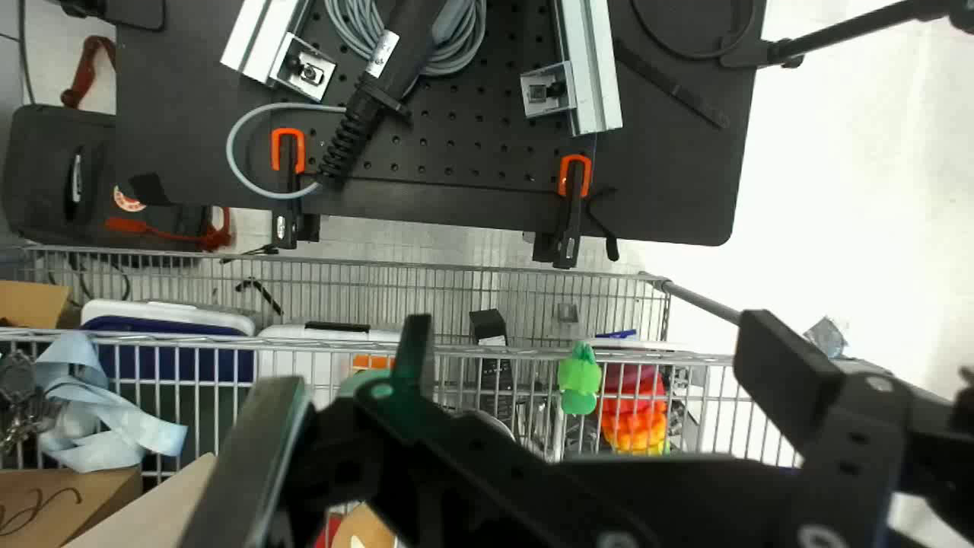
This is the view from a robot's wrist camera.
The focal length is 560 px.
The actual length of the green toy is close to 3.1 inches.
Measured point to point, the black table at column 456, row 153 and the green toy at column 578, row 380 are 10.5 inches apart.
The true width of the green toy is 1.8 inches.
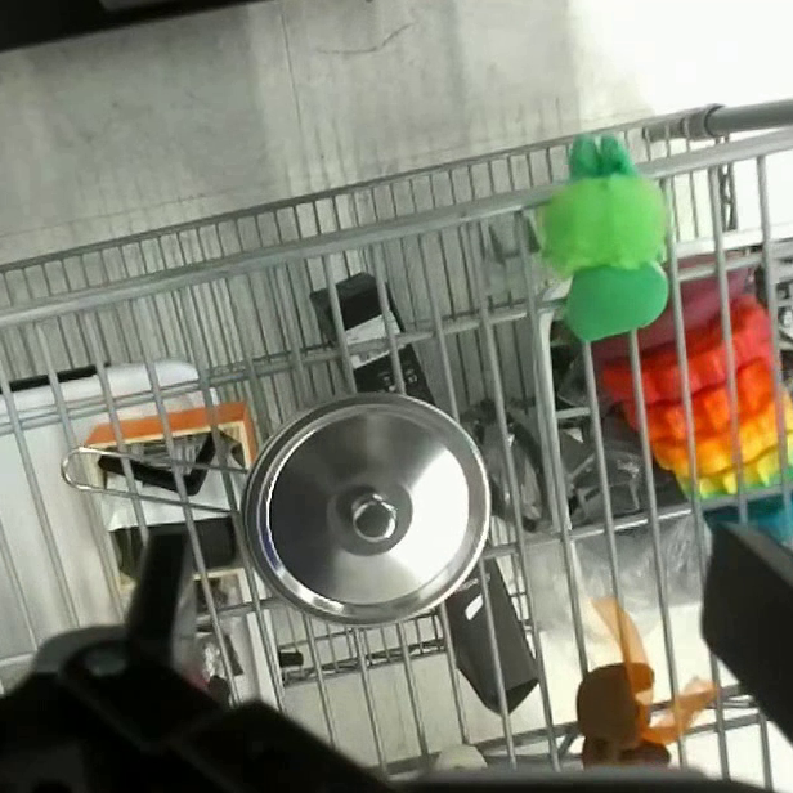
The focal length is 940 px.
Measured point to point, the green toy at column 608, row 243 and the lid at column 317, row 528 are 6.1 inches apart.
The true width of the lid is 4.0 inches.
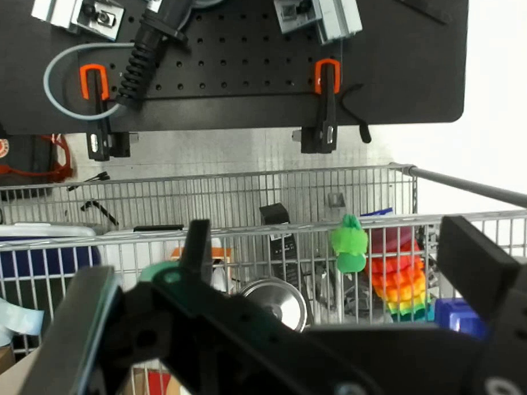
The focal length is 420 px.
Measured point to point, the black table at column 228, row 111 and the green toy at column 349, row 243 are 8.9 inches apart.
